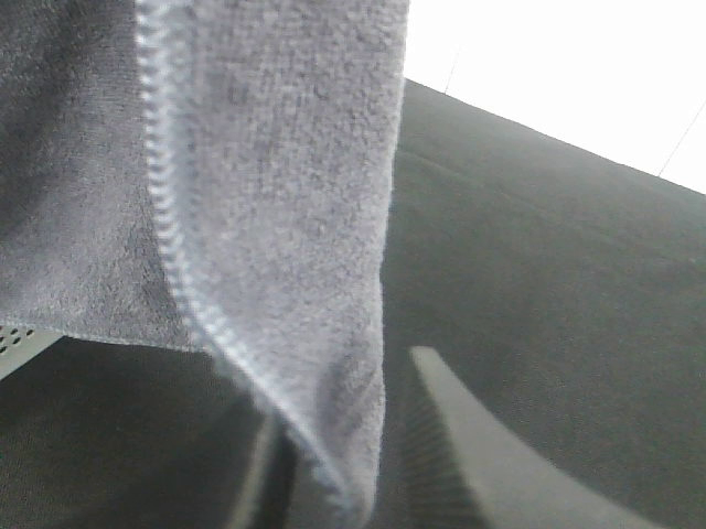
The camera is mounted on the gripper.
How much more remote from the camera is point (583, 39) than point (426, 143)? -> around 0.223 m
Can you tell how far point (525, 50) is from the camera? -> around 1.135 m
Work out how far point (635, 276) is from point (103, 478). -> around 0.610 m
